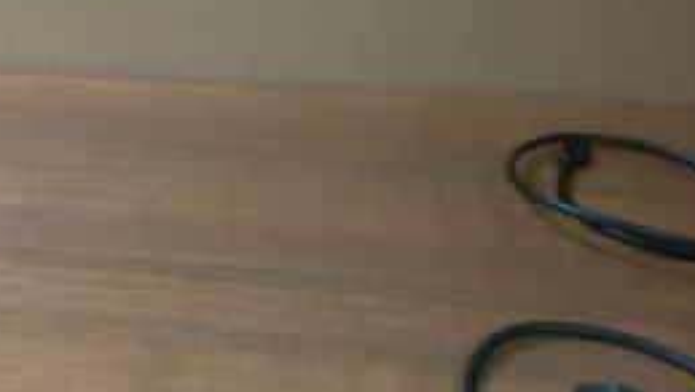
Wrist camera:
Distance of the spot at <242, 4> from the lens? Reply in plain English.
Looks like 60.3 cm.
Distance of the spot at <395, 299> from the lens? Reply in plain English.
Looks like 43.5 cm.
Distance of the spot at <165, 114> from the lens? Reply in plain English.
Looks like 57.9 cm.
